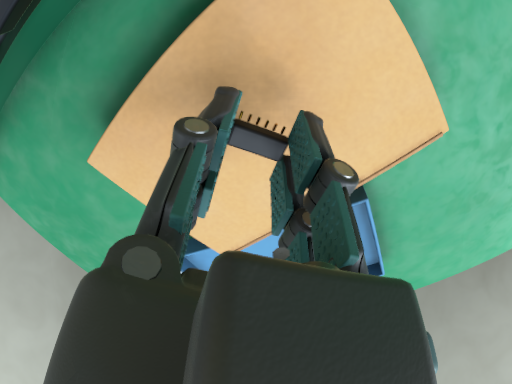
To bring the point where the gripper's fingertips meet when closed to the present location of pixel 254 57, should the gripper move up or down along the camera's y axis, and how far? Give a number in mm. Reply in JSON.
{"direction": "up", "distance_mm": 65}

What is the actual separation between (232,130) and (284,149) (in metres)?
0.030

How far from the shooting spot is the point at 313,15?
13.0cm

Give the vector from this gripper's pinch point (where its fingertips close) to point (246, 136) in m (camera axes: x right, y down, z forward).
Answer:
(-0.005, -0.011, 0.002)

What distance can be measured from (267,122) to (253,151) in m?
0.018

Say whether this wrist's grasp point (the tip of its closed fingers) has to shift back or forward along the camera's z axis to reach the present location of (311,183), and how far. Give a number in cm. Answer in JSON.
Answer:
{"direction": "back", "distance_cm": 1.9}

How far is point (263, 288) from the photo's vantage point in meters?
0.027

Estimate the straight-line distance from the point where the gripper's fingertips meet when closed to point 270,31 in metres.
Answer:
0.078

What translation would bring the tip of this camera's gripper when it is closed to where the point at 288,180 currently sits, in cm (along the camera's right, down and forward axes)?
(1.7, 1.2, 0.1)

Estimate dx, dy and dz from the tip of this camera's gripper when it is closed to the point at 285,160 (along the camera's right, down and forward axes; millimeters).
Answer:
(16, 1, 13)

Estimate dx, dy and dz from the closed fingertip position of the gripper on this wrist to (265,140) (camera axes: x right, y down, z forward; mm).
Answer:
(5, -9, 3)

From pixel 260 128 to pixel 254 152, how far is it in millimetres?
14

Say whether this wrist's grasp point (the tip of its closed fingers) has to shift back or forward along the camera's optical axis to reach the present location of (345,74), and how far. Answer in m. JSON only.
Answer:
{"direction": "forward", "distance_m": 0.019}

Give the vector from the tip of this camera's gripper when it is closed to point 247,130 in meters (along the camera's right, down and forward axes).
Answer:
(-0.004, -0.014, 0.000)

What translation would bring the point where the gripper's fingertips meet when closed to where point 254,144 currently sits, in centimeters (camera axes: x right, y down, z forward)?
(-0.1, -0.7, 0.5)

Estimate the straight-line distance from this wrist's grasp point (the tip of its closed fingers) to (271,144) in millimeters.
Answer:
12

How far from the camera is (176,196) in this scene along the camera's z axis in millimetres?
65

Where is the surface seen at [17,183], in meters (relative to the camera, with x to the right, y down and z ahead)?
(-0.370, -0.013, 0.297)

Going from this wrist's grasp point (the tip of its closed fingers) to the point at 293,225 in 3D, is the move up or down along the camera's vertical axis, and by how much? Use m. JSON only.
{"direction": "down", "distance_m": 0.033}

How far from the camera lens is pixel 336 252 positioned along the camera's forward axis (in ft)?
0.251
